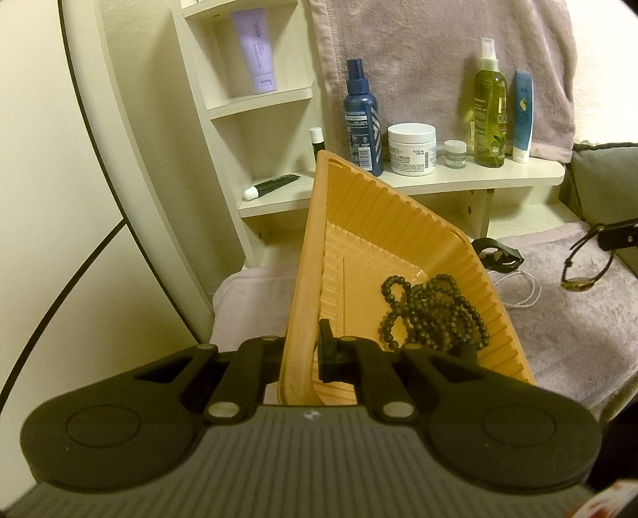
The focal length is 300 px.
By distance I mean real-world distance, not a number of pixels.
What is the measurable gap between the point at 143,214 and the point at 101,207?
0.075 m

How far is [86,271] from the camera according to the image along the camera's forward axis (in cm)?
32.1

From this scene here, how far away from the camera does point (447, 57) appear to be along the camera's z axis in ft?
0.968

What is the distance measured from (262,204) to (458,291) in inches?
9.75

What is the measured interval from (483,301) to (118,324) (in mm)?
482

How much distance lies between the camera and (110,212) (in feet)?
1.244

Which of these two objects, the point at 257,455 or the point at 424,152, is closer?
the point at 257,455

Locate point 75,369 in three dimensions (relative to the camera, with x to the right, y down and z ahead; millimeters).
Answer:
(-306, 150, 267)

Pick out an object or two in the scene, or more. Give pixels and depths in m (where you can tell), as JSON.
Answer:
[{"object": "watch", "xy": [578, 282]}, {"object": "pink towel", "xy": [578, 319]}, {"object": "white bead bracelet", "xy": [518, 290]}, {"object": "orange tray", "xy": [383, 222], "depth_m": 0.309}, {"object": "green spray bottle", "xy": [489, 115], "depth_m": 0.301}, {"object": "blue bottle", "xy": [361, 119], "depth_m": 0.316}]

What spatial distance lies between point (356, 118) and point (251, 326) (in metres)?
0.269

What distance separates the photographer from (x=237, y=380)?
6.9 cm

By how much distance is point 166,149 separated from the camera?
1.321ft

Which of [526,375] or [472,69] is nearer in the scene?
[526,375]

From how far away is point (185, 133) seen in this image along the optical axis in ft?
1.282

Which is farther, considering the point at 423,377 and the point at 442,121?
the point at 442,121

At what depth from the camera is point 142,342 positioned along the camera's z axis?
42.2 centimetres

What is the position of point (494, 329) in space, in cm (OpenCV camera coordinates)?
(16.5, 7.0, 22.6)

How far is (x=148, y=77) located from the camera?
0.330m
